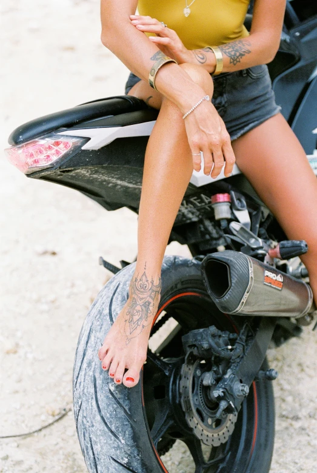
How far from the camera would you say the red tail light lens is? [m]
1.52 meters.
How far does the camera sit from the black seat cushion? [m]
1.56 meters.
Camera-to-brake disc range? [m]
1.73 meters.
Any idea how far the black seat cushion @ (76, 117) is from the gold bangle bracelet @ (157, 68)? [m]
0.19 meters.
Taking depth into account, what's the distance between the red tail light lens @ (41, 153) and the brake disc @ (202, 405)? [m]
0.68 meters.
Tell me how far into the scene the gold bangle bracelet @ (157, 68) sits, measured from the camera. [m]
1.56 meters.
